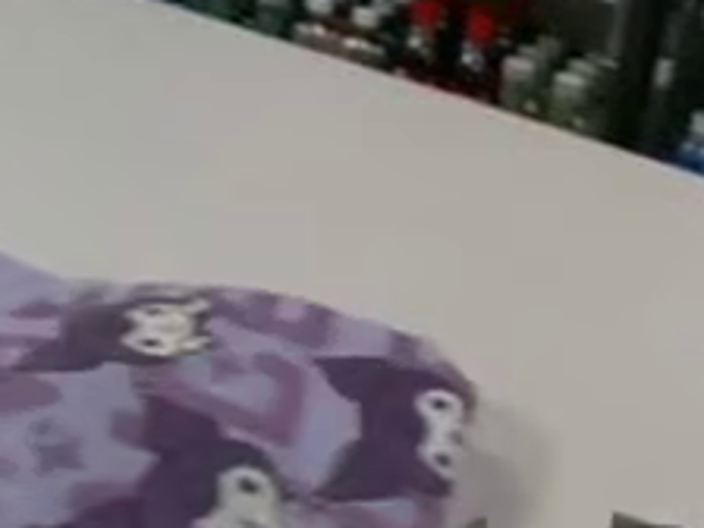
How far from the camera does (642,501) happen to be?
0.972 feet

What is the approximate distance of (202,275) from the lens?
0.388m

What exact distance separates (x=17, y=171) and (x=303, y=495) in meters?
0.248

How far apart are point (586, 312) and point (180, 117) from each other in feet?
0.704

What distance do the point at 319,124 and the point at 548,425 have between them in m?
0.237

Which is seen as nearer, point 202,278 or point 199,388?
point 199,388

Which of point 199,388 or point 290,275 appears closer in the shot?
point 199,388

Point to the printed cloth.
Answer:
(29, 466)

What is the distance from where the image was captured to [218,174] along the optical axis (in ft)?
1.501

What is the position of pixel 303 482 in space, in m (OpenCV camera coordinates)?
(-0.010, 0.049, 0.238)

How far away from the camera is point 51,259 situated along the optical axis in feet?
1.269

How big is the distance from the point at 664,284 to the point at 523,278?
60 mm

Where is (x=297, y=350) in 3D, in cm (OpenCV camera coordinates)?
(-1.3, 2.2, 26.6)

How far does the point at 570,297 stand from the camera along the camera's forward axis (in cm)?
39.9

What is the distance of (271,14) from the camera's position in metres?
1.506

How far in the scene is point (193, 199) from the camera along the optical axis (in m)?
0.435

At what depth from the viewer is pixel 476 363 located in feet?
1.157
